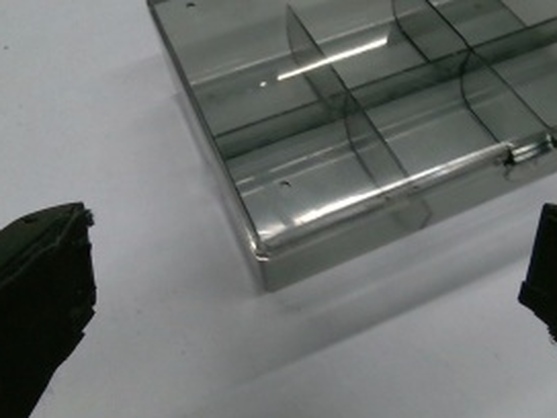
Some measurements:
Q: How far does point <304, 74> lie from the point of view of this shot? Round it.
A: 9 inches.
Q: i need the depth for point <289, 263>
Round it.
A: 6 inches.
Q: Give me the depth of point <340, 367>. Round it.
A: 6 inches.
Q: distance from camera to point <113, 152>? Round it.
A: 8 inches.
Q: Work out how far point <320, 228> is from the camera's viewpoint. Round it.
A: 5 inches.
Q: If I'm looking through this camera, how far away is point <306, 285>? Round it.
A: 7 inches.
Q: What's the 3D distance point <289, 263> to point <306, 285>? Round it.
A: 1 inch.
